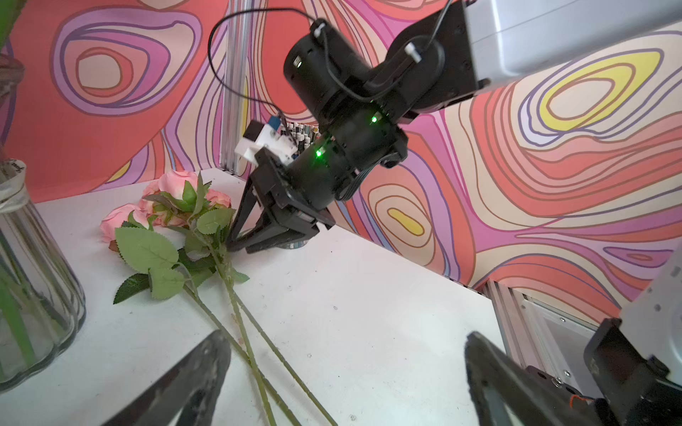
The sideways correction needed to align the end effector with the pink rose seen at x=114, y=219 is 0.299 metres to the left.
The sideways correction needed to align the end effector with the small pink bloom seen at x=171, y=182 is 0.239 metres to the left.
